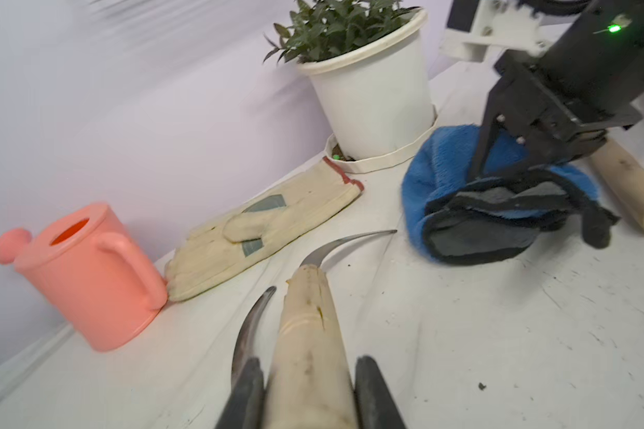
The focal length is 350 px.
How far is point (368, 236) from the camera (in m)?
0.35
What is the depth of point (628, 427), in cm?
16.3
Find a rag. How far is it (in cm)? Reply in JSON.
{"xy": [476, 221], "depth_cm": 27.0}
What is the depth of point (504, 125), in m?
0.27
